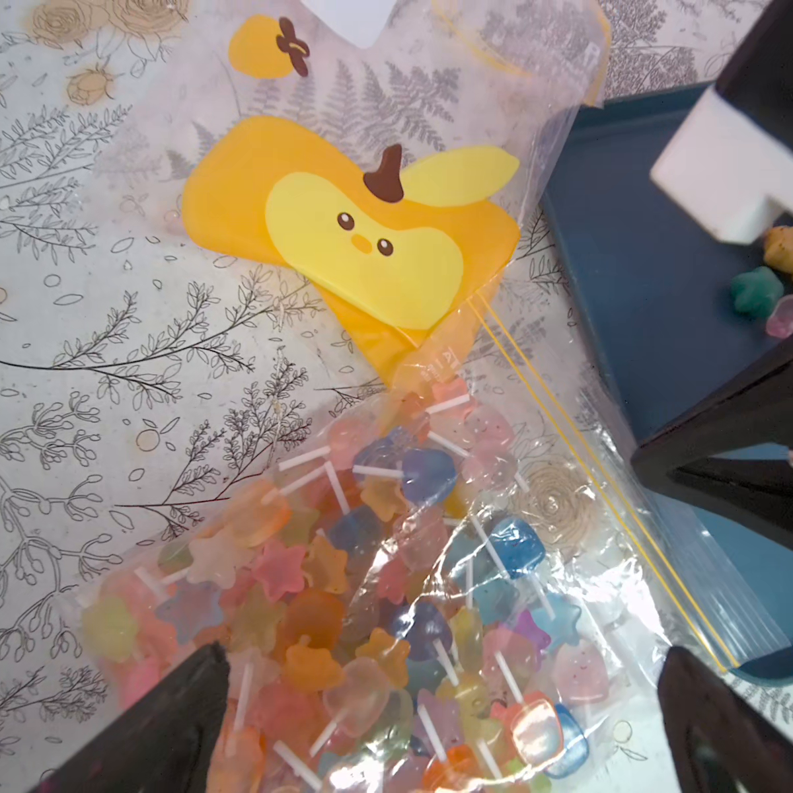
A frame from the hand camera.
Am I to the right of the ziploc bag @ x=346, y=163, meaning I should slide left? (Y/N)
Y
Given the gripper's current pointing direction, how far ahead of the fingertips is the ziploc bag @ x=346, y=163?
5.9 in
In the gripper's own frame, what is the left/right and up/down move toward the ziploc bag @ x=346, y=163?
left by 1.7 in, then up by 3.6 in
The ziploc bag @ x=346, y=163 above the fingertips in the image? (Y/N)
Y
